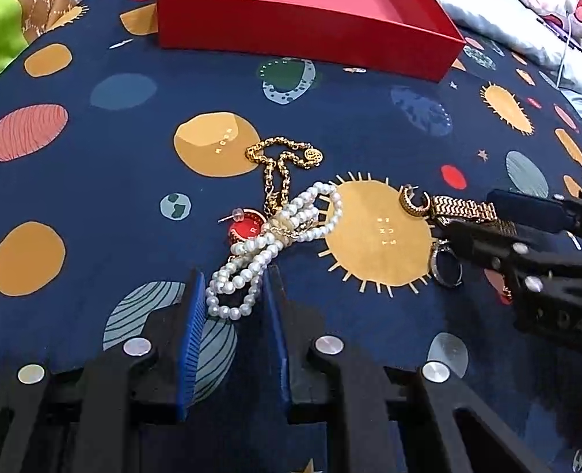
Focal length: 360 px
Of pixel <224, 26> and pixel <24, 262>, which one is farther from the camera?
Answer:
pixel <224, 26>
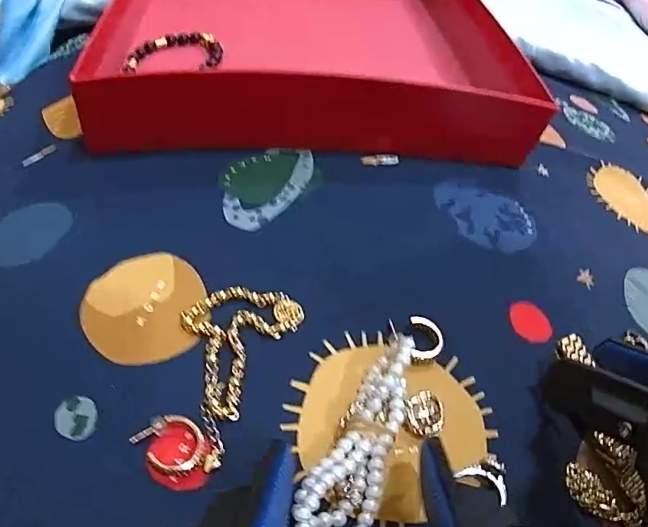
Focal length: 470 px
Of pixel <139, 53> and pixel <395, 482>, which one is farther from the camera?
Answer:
pixel <139, 53>
